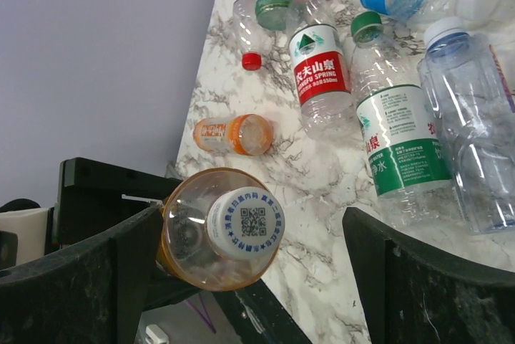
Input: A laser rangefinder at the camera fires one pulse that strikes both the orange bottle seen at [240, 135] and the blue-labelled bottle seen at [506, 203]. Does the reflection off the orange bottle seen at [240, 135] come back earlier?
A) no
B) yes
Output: A)
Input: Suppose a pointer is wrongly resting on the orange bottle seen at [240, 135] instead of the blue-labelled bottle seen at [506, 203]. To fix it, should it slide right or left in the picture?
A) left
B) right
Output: B)
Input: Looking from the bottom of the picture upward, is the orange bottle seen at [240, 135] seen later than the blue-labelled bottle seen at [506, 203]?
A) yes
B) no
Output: A)
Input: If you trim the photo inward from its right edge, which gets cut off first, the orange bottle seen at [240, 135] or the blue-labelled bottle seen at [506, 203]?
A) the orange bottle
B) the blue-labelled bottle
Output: B)
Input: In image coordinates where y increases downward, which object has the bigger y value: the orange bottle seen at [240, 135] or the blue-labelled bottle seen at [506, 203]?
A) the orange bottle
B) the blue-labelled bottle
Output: B)
